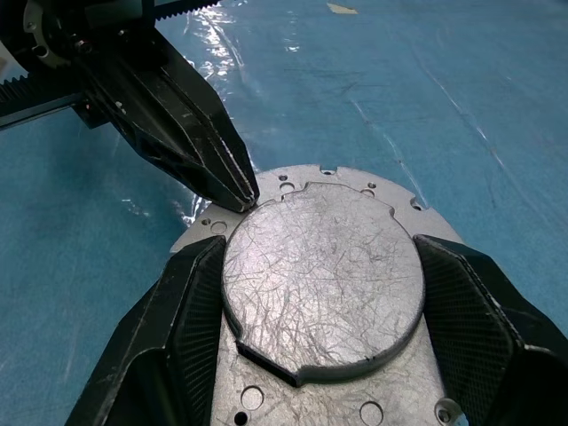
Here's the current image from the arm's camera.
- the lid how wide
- around 2.1 inches
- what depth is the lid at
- around 3.5 inches
